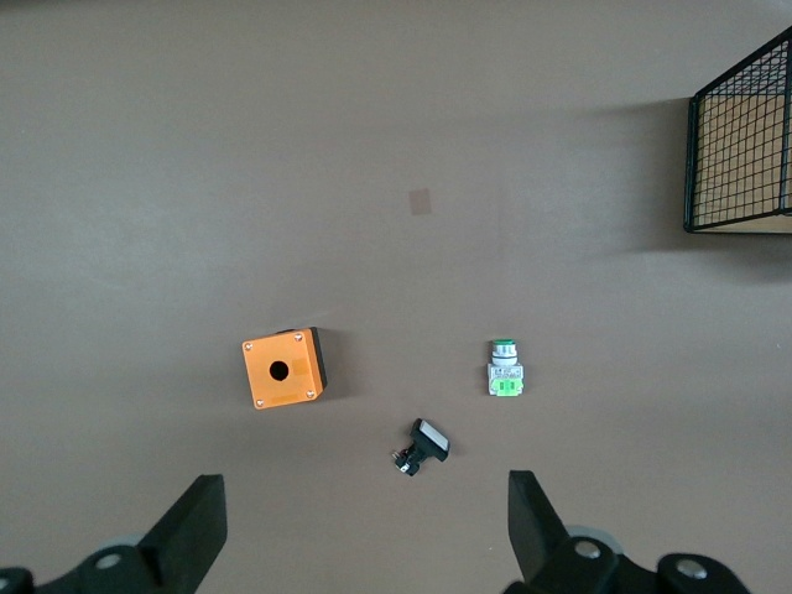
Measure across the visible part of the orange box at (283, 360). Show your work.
True span ~ 7.8 cm
Edge pixels: (278, 333), (291, 402)
Span in pixels = sqrt((291 - 278)**2 + (402 - 333)**2) = 70 px
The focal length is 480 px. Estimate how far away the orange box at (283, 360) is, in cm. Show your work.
Distance from the camera = focal length * true span / span in pixels = 480 * 7.8 / 70 = 53.5 cm
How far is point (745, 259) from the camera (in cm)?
55.7
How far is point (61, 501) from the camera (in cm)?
61.6
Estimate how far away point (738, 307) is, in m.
0.56
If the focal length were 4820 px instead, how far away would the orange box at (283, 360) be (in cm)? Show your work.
Distance from the camera = focal length * true span / span in pixels = 4820 * 7.8 / 70 = 537.1 cm
